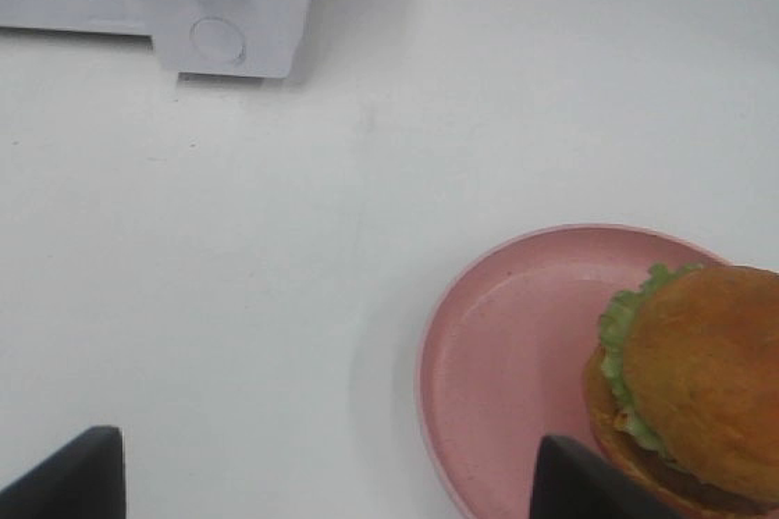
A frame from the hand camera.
Q1. If you want to line up with the burger at pixel column 704, row 380, is it a left or a right move?
A: right
B: left
A1. A

Q2. I need to line up with the pink plate at pixel column 501, row 368. How far sideways?
A: left: 97 mm
B: right: 97 mm
A2. B

Q3. How much further along its pointing direction must the tool tip go to reach the level of the pink plate at pixel column 501, row 368?
A: 1286 mm
B: 239 mm
C: 419 mm
D: 734 mm
A3. B

Q4. What advance is still needed to bring the fingertips level with the burger at pixel column 704, row 380?
A: 160 mm
B: 282 mm
A4. A

